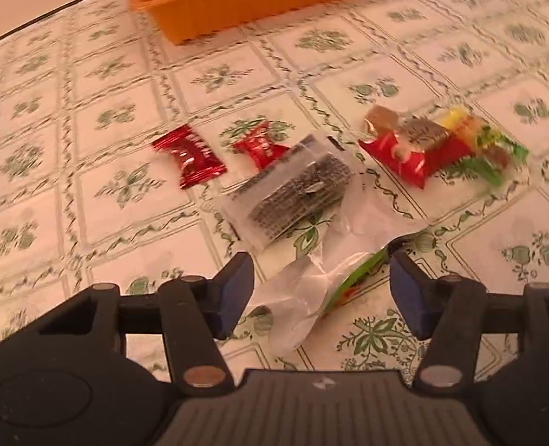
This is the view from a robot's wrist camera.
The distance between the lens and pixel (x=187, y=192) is 26.8 cm.
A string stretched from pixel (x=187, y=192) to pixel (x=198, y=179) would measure 1.2 cm.
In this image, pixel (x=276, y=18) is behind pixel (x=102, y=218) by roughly 11.9 cm.
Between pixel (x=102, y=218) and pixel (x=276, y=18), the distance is 27.1 cm.
